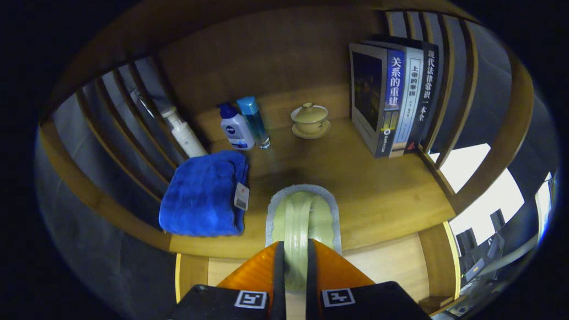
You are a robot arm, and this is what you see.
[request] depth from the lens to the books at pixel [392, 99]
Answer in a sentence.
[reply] The distance from the camera to the books at pixel [392, 99] is 23.1 centimeters.
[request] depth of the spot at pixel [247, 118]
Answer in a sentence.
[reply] The distance from the camera to the spot at pixel [247, 118] is 36.2 centimeters.
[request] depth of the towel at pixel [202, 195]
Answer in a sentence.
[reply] The distance from the camera to the towel at pixel [202, 195] is 27.2 centimeters.
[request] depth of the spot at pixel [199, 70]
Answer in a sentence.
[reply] The distance from the camera to the spot at pixel [199, 70] is 34.1 centimeters.
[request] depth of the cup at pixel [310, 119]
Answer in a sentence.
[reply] The distance from the camera to the cup at pixel [310, 119] is 37.0 centimeters.
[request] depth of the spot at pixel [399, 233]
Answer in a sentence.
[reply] The distance from the camera to the spot at pixel [399, 233] is 20.9 centimeters.
